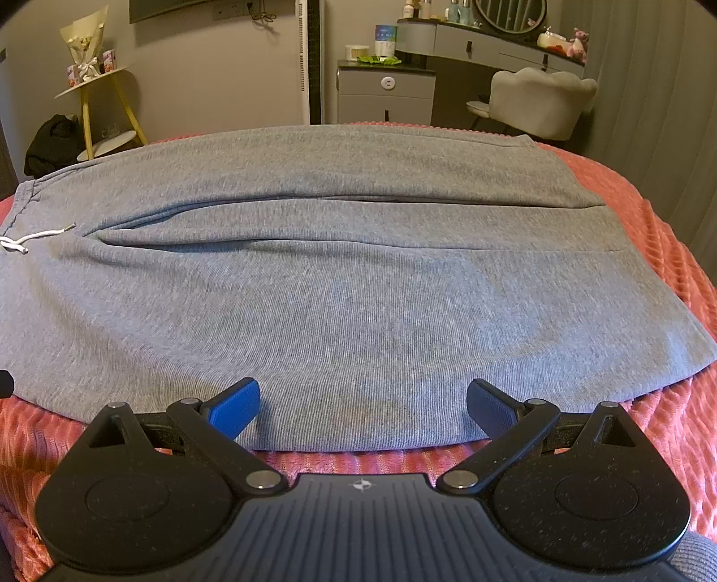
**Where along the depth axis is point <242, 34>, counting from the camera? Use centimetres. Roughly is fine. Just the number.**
131

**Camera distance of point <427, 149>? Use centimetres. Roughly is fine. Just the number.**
37

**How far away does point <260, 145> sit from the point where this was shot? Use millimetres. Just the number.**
375

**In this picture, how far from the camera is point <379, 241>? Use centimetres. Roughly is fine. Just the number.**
23

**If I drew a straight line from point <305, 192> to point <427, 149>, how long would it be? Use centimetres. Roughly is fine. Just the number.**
18

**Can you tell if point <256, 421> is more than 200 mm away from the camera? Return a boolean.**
False

